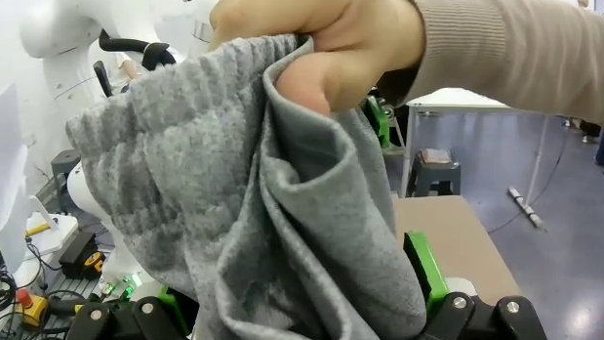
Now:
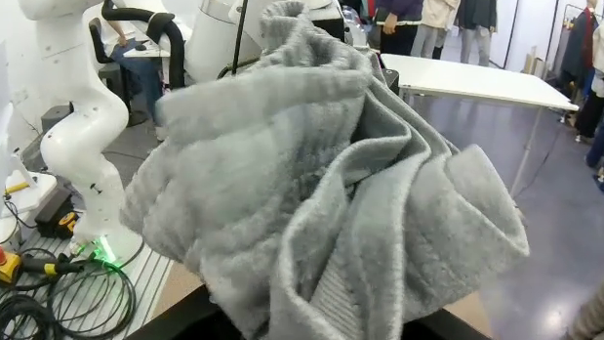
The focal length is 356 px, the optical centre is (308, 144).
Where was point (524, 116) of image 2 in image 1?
[531, 124]
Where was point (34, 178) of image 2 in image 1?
[55, 219]
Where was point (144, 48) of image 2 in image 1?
hidden
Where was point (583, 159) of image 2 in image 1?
[593, 159]
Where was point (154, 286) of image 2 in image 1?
hidden
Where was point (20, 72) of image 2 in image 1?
[26, 118]
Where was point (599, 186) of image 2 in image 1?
out of view
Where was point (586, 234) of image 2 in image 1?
out of view
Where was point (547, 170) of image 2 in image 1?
[559, 174]
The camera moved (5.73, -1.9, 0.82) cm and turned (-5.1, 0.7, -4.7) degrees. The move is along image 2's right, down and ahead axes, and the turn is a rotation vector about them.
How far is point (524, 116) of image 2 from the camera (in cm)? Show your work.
In image 1: (531, 124)
Lens distortion: too large to triangulate
Depth ≈ 358.9 cm
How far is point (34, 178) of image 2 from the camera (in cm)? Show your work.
In image 1: (55, 219)
Lens distortion: too large to triangulate
Depth ≈ 89.6 cm
